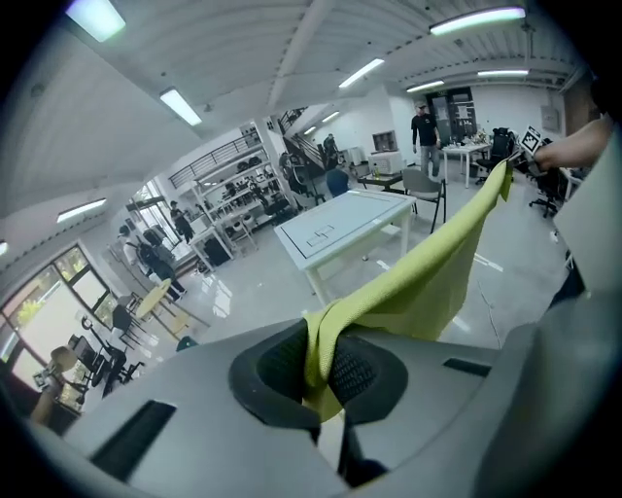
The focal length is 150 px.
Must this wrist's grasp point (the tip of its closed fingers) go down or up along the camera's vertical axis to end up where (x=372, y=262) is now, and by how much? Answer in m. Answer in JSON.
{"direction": "down", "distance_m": 0.151}

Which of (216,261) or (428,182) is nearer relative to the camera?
(428,182)

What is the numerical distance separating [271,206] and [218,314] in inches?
112.58

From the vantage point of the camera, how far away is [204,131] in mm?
3057

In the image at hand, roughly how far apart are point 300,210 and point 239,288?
2.812 meters

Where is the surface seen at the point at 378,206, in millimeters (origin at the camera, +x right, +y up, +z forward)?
(456, 280, 965)

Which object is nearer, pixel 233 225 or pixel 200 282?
pixel 200 282

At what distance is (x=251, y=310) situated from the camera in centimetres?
191.7

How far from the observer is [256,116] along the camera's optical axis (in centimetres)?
345.0

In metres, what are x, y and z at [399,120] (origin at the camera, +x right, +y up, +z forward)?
(3.254, 4.757, 4.053)

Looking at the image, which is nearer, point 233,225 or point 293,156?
point 293,156

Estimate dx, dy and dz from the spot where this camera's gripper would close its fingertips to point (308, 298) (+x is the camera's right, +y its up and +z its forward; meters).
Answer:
(-0.064, -0.593, 1.693)

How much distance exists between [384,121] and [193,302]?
8.137 metres

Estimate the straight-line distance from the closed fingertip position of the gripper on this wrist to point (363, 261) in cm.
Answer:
197.5

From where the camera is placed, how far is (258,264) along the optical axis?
2.833 metres

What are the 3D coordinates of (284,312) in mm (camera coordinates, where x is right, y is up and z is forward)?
(-358, -822, 1735)

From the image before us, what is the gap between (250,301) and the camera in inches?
81.72

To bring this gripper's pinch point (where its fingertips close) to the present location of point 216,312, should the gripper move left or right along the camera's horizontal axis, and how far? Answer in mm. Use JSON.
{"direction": "left", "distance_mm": 1613}

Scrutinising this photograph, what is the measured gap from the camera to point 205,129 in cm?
300.5

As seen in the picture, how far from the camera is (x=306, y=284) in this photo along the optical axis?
199.7 centimetres

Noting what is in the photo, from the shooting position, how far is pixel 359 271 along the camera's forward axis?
1832 mm

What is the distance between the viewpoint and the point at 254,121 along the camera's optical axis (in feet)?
11.488

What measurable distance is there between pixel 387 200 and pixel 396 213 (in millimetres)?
201

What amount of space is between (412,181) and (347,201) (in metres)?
1.147

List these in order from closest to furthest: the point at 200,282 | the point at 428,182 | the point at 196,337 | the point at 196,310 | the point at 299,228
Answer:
the point at 299,228, the point at 428,182, the point at 196,337, the point at 196,310, the point at 200,282

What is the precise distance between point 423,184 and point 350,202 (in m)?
1.179

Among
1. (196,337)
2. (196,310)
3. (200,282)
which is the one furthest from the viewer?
(200,282)
